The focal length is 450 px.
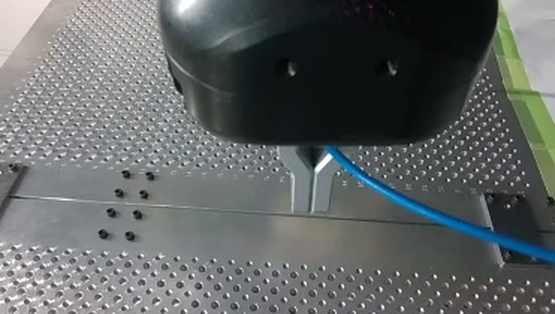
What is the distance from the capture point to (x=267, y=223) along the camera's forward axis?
528mm

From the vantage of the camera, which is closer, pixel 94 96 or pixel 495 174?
pixel 495 174

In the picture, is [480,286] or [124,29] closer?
[480,286]

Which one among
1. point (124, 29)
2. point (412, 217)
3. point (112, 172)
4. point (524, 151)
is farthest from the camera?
point (124, 29)

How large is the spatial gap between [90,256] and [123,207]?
0.071 meters

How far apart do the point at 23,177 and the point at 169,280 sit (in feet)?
0.811

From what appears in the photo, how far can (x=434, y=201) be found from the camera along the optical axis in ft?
1.825

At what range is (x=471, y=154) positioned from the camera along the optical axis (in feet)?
2.004

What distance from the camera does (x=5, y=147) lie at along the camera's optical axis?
60.4 centimetres

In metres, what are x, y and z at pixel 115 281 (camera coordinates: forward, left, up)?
(0.474, 0.170, -0.131)

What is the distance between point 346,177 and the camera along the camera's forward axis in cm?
58.1

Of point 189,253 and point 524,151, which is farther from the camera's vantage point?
point 524,151

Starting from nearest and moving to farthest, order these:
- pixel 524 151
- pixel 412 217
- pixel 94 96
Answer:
pixel 412 217, pixel 524 151, pixel 94 96

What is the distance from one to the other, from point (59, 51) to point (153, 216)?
38.8 cm

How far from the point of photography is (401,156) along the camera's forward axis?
1.990ft

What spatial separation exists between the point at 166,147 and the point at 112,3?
1.299ft

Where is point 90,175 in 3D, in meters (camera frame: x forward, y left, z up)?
(0.573, 0.235, -0.024)

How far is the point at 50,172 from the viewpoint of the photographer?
57.5 cm

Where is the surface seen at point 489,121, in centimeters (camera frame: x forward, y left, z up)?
(65.7, -30.4, 5.0)

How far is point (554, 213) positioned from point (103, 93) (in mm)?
629

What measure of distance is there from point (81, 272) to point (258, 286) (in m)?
0.189

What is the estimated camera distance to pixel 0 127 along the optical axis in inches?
24.75

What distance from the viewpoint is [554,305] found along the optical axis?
46.4 centimetres
